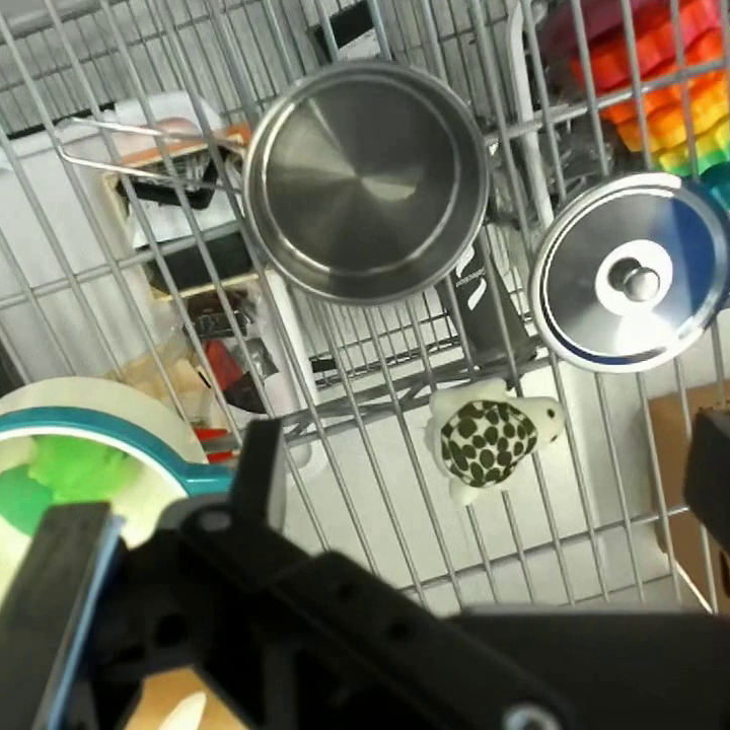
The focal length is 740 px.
<question>More than 3 inches wide: is that true of the steel pot? Yes or no?</question>
<answer>yes</answer>
<question>Give the depth of the steel pot relative to the camera. Answer in inches.</question>
<answer>12.6</answer>
<question>Using depth, how far is the steel lid at (631, 274) from the turtle toy at (488, 444)? Answer in inches.</question>
<answer>4.1</answer>
